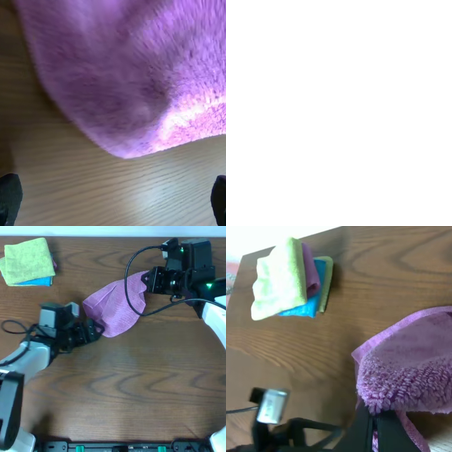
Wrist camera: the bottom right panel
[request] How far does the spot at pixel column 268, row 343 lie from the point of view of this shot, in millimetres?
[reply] 584 millimetres
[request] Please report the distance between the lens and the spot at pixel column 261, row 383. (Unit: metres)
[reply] 0.565 metres
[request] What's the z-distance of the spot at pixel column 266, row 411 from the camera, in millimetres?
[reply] 271 millimetres
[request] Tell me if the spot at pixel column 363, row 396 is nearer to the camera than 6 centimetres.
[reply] nope
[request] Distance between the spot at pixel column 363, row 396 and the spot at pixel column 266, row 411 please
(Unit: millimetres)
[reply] 222 millimetres
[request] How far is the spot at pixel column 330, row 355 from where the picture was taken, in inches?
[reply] 16.2 inches
